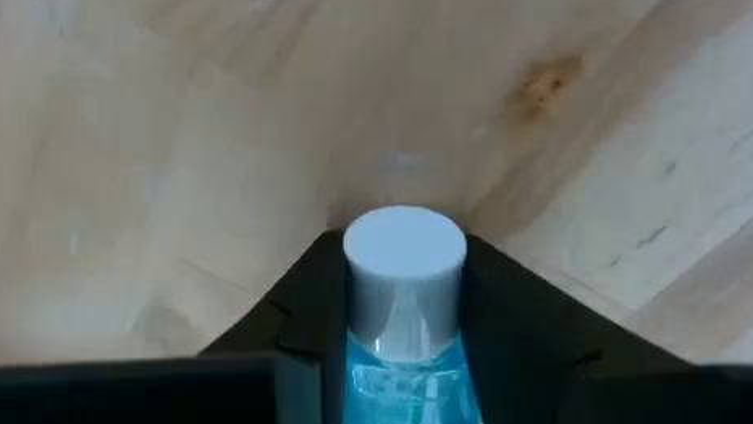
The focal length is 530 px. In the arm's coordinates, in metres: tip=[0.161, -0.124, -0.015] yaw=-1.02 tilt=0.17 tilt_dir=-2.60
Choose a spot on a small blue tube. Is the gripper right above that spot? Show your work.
Small blue tube: pixel (401, 376)
Where the gripper would land: (404, 253)
Gap right in the image ≈ -0.002 m
Gap up in the image ≈ -0.011 m
Image right, in the arm's axes = (cos(yaw), sin(yaw)) = (cos(-1.02), sin(-1.02)) = (0.523, -0.852)
Image up, in the arm's axes = (-sin(yaw), cos(yaw)) = (0.852, 0.523)
Move = gap right × image right + gap up × image up = -0.002 × (0.523, -0.852) + (-0.011) × (0.852, 0.523) = (-0.010, -0.004) m
Target = tip + move = (0.161, -0.124) + (-0.010, -0.004) = (0.151, -0.128) m
Length of the move = √((-0.010)² + (-0.004)²) = 0.011 m
Lined up (within 0.02 m)? 0.011 < 0.02, so yes
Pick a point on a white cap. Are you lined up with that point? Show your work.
White cap: pixel (404, 254)
Where the gripper would land: (404, 253)
Gap right in the image ≈ -0.002 m
Gap up in the image ≈ 0.013 m
Image right, in the arm's axes = (cos(yaw), sin(yaw)) = (cos(-1.02), sin(-1.02)) = (0.523, -0.852)
Image up, in the arm's axes = (-sin(yaw), cos(yaw)) = (0.852, 0.523)
Move = gap right × image right + gap up × image up = -0.002 × (0.523, -0.852) + 0.013 × (0.852, 0.523) = (0.010, 0.009) m
Target = tip + move = (0.161, -0.124) + (0.010, 0.009) = (0.171, -0.115) m
Length of the move = √(0.010² + 0.009²) = 0.013 m
Lined up (within 0.02 m)? 0.013 < 0.02, so yes
